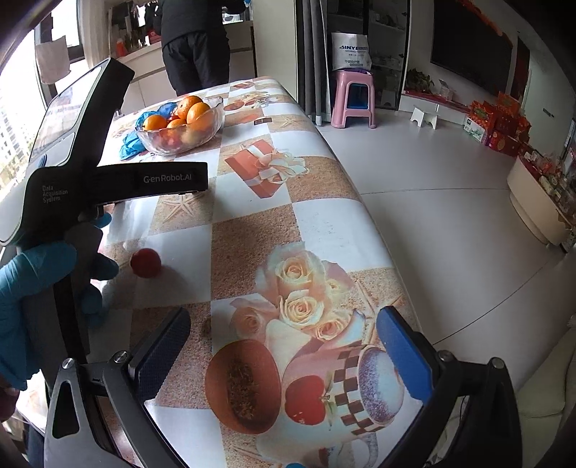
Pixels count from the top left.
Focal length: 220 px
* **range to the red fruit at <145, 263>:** 5.3 inches
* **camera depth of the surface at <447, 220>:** 35.2 inches
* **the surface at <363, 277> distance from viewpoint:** 5.0 inches
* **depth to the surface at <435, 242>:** 32.2 inches
